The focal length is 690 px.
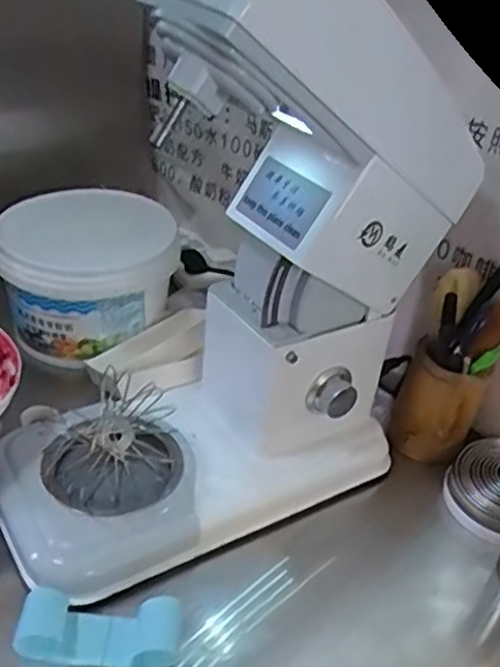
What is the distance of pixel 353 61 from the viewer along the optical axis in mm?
574

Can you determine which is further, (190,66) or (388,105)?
(388,105)

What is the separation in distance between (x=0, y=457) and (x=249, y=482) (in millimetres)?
257

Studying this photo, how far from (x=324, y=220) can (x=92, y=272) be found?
33.9 cm

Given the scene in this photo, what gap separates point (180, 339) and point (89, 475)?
21.3 centimetres

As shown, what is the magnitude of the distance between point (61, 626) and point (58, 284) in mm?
402

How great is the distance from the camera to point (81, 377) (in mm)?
885

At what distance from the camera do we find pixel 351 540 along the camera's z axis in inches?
39.23

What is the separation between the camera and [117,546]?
0.624 m

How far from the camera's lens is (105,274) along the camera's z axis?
0.829 metres

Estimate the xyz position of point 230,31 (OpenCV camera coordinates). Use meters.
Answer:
(-0.013, -0.198, 0.457)

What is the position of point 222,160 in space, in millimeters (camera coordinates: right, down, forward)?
(-41, -260, 1048)

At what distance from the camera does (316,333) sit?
675 millimetres

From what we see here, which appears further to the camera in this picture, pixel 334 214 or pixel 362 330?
pixel 362 330

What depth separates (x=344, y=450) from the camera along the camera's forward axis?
30.22 inches

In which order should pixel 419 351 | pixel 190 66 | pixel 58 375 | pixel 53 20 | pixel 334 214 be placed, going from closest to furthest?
1. pixel 190 66
2. pixel 334 214
3. pixel 419 351
4. pixel 58 375
5. pixel 53 20

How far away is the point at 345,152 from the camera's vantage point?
0.578 m

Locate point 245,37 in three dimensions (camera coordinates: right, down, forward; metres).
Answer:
(-0.003, -0.198, 0.466)

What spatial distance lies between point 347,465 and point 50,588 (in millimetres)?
341

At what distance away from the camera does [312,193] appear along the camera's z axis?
61.9 centimetres

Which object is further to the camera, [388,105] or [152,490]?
[152,490]

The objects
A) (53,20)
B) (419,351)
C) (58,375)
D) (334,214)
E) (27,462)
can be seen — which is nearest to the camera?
(334,214)

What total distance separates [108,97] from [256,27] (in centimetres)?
59.7
